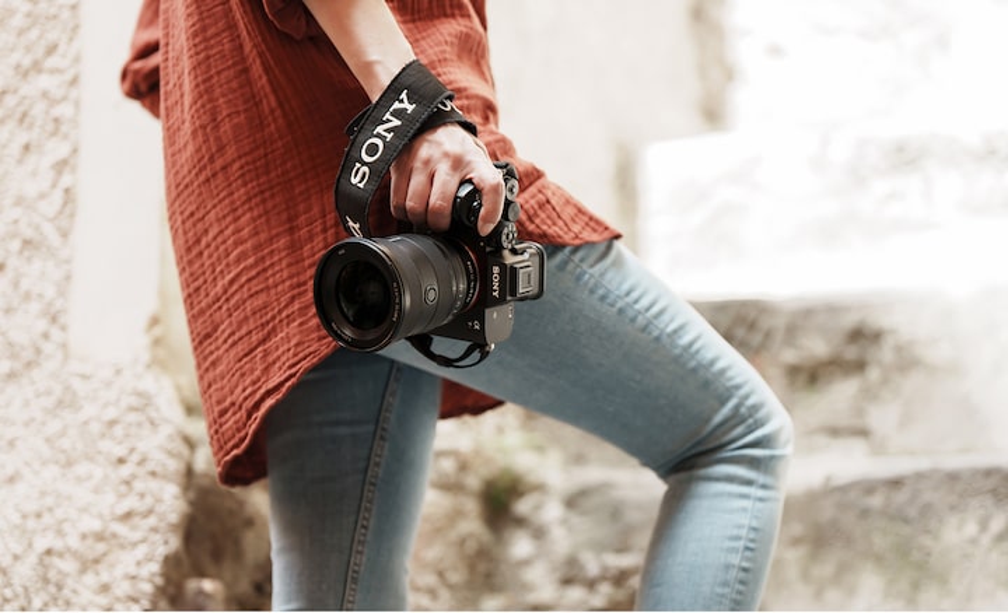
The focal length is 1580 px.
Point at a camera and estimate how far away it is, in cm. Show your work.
Position in the image: (430, 280)
Edge pixels: (315, 308), (542, 249)
Apparent span = √((542 − 315)² + (308 − 249)²) = 235 px
Actual span ≈ 14.6 cm
Depth = focal length × actual span ÷ apparent span = 1580 × 14.6 ÷ 235 = 98.2 cm
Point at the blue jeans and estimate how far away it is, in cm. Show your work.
Position in the image: (573, 381)
Edge pixels: (270, 473), (783, 410)
Apparent span = √((783 − 270)² + (473 − 410)²) = 517 px
Actual span ≈ 37.2 cm
Depth = focal length × actual span ÷ apparent span = 1580 × 37.2 ÷ 517 = 113.7 cm
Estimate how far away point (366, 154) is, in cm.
99.0
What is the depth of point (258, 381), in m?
1.101
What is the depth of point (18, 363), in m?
1.317
